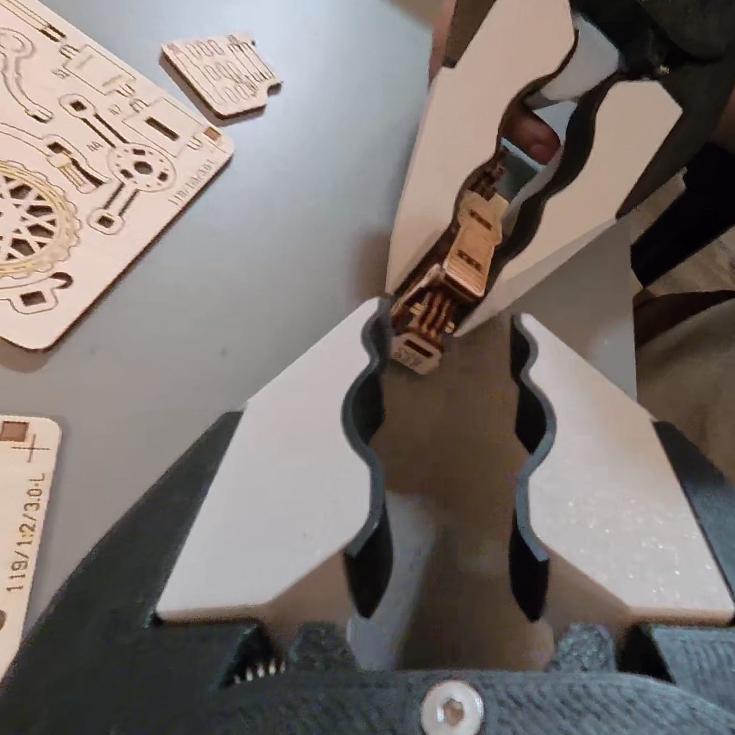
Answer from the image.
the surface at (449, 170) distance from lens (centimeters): 14.4
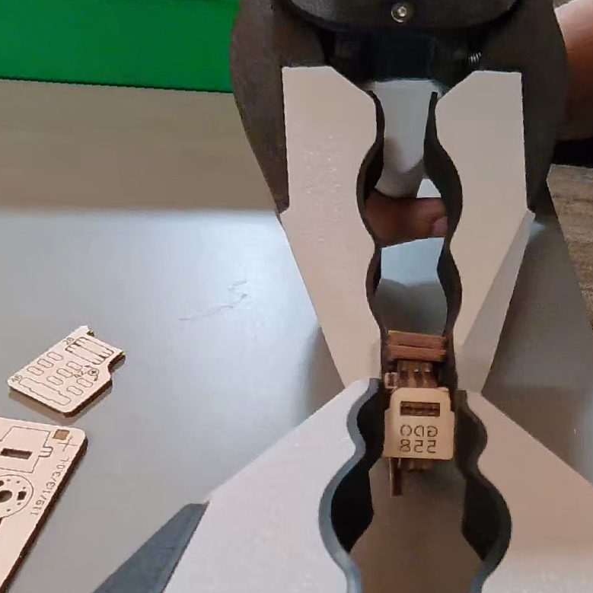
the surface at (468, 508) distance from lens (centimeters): 9.9
